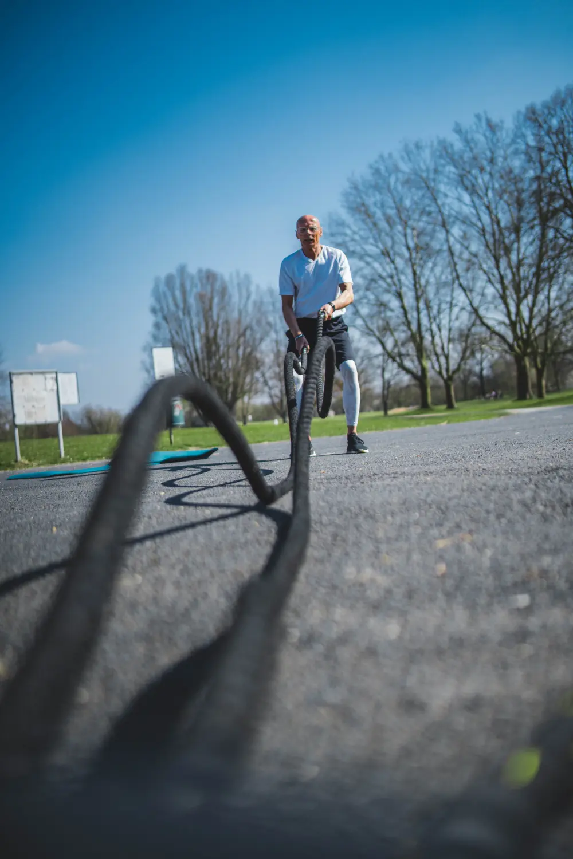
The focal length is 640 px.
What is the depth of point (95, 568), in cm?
158.3
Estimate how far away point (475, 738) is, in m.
1.543
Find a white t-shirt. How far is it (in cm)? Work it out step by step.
Pixel: (313, 280)
Edges: (280, 295), (347, 260)
Size in pixels = sqrt((347 - 280)^2 + (295 - 260)^2) = 76 px
True size ≈ 58.7 cm
Distance = focal length * true size / size in pixels = 640 * 58.7 / 76 = 494.3 cm
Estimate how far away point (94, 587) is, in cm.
156.8
